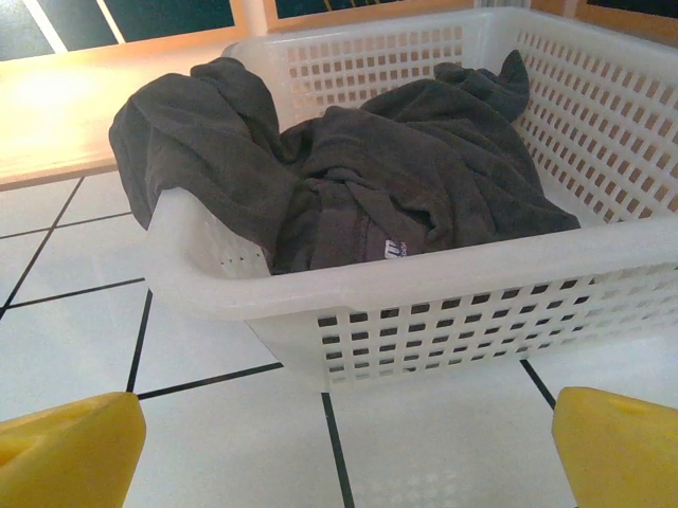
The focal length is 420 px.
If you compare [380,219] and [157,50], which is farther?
[157,50]

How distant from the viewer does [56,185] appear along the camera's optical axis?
1.395ft

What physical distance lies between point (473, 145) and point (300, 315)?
7.50 inches

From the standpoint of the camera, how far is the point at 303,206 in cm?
21.1

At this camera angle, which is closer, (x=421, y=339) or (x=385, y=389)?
(x=421, y=339)

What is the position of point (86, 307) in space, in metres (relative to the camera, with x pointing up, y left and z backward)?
(-0.032, 0.166, -0.273)

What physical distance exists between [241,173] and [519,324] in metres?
0.13

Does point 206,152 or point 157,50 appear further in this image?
point 157,50

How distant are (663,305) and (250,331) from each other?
0.20 metres

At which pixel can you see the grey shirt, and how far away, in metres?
(350,180), 0.234 metres

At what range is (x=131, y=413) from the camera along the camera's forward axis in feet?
0.29

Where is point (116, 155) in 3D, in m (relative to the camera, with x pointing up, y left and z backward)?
(0.055, 0.119, -0.222)

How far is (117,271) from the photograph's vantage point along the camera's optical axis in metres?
0.30

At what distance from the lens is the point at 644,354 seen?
203mm

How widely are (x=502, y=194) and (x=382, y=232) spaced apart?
3.49 inches

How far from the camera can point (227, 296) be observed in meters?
0.11

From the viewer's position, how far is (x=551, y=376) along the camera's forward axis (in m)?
0.20

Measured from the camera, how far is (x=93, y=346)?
0.24 m
